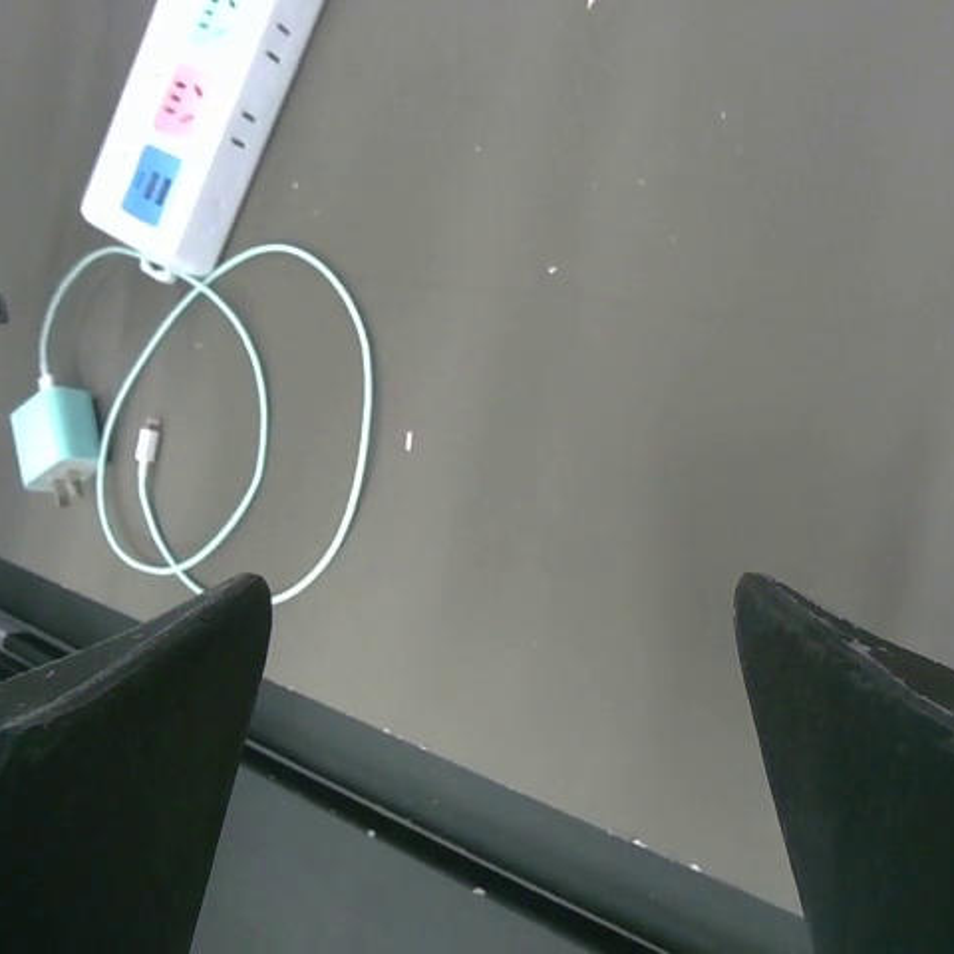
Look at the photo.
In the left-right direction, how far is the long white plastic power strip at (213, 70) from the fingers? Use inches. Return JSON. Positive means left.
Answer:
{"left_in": 5.4}
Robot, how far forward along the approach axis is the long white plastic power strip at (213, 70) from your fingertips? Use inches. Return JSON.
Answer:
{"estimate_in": 11.6}
